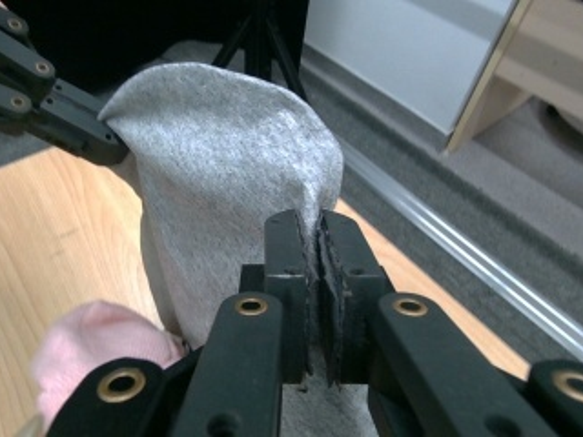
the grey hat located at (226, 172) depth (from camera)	5.3 inches
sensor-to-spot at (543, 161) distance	56.9 inches
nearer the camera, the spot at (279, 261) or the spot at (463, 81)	the spot at (279, 261)
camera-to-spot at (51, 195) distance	18.0 inches
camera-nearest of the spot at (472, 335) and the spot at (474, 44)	the spot at (472, 335)
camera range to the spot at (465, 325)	15.6 inches
